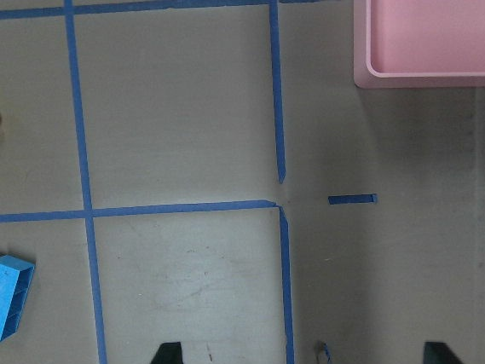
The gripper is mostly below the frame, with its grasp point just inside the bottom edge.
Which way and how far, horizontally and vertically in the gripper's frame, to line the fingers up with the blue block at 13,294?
It's 326 millimetres left and 82 millimetres down.
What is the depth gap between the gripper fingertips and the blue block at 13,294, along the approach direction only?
Approx. 298 millimetres.
